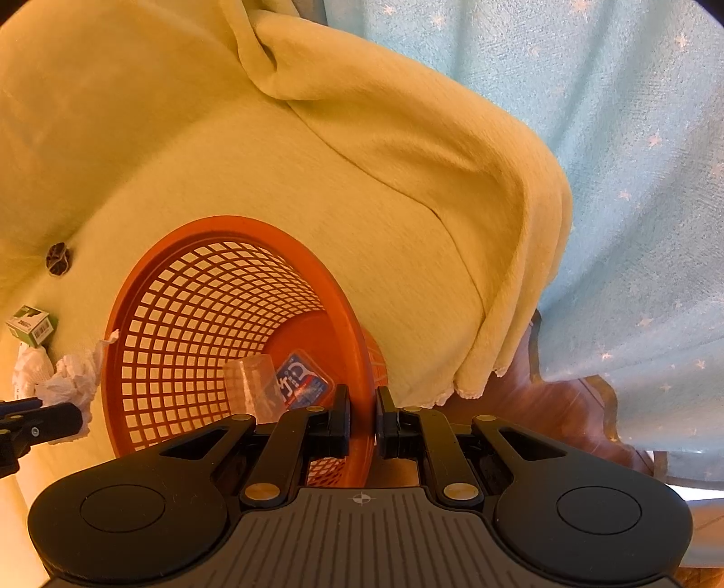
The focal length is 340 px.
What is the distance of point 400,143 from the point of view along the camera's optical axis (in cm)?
35.4

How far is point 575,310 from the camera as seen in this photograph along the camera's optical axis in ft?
1.623

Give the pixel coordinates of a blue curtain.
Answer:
(634, 136)

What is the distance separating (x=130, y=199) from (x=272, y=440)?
22.08 inches

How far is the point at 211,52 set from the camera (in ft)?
1.277

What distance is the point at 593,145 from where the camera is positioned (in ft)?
1.077

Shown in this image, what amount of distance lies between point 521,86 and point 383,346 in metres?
0.349

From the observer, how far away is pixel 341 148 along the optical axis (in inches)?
17.21

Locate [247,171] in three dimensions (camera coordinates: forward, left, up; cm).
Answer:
(44.7, 17.2, 20.5)

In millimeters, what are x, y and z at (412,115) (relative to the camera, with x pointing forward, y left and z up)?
(307, -49, 203)

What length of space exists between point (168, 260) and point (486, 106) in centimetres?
29.2

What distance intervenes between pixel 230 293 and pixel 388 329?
18.7cm

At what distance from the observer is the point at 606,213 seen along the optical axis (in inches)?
14.58

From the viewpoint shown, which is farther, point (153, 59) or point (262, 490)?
point (153, 59)

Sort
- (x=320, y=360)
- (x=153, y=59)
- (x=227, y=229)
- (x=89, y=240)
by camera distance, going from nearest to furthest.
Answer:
1. (x=227, y=229)
2. (x=320, y=360)
3. (x=153, y=59)
4. (x=89, y=240)

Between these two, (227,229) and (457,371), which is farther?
(457,371)

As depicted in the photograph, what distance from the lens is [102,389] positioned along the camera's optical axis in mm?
166

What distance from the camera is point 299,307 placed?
259mm
